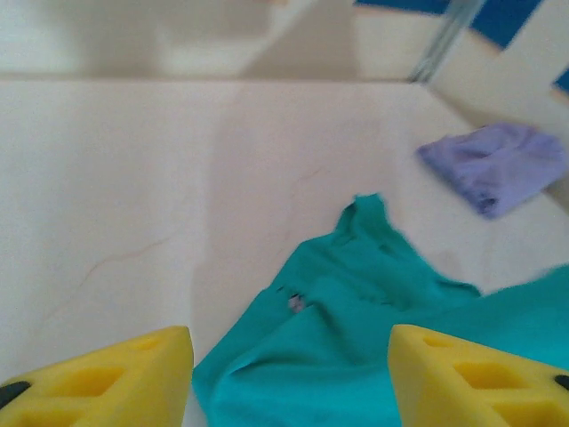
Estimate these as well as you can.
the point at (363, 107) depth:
63 cm
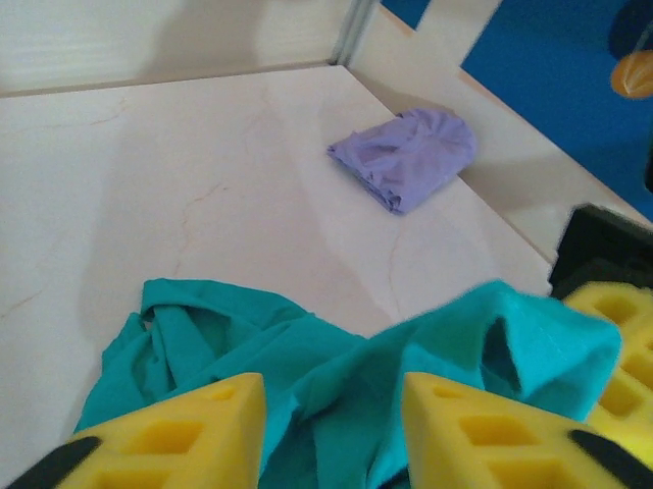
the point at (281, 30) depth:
70 cm
